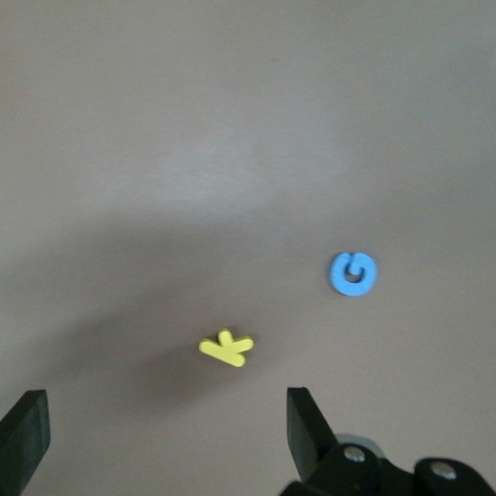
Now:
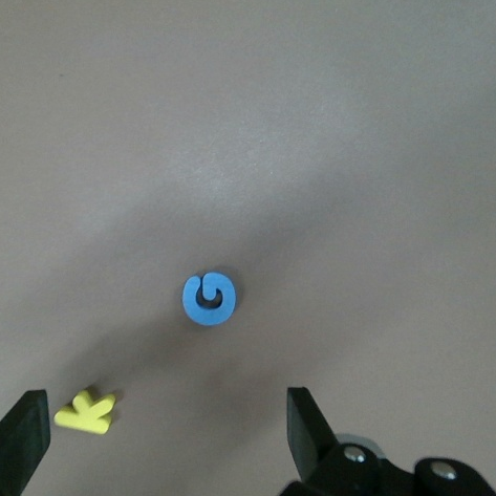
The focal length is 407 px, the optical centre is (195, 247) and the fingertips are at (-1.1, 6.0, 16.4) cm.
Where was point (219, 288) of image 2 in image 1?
[364, 266]
